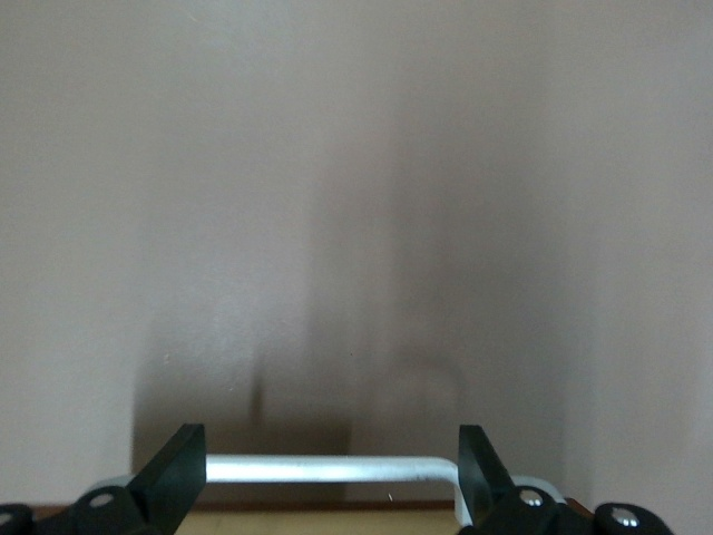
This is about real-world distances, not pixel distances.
point x=496, y=323 to point x=321, y=394 dist: 15.8 cm
estimated depth of point x=361, y=162: 36.0 cm
point x=321, y=394 camera depth: 35.2 cm
spatial distance point x=556, y=327 to point x=599, y=448: 11.2 cm
point x=227, y=375 z-depth: 34.6 cm
